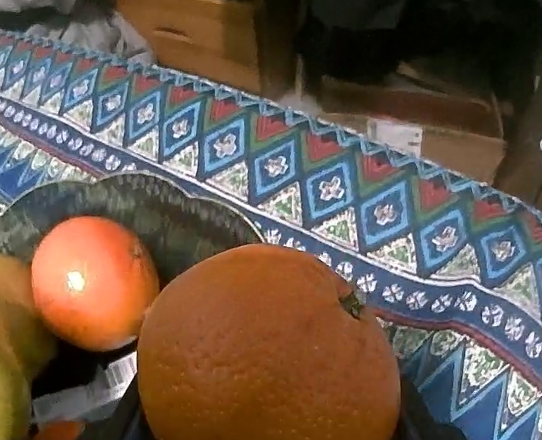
Measured in 3D, the distance from the spot at (23, 45) to the spot at (132, 80) is 17 centimetres.
In this image, the spot at (536, 82) is behind the spot at (35, 399) by roughly 29 centimetres.
Of the spot at (351, 103) and the spot at (241, 73), the one sitting further away is the spot at (241, 73).
The spot at (132, 80) appears at a camera distance of 32 centimetres.
The depth of the spot at (26, 314) is 19 centimetres.
